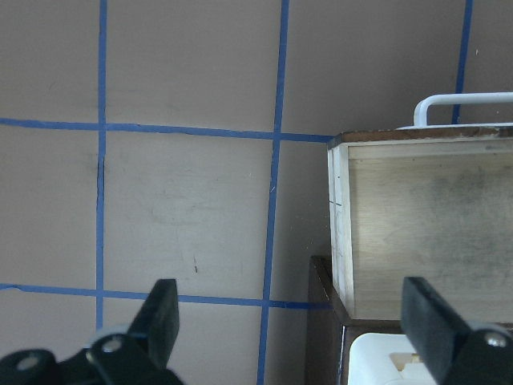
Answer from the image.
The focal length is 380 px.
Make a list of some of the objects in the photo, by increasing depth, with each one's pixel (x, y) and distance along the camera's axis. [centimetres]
white plastic container: [375, 358], 28.2 cm
wooden drawer: [436, 204], 39.6 cm

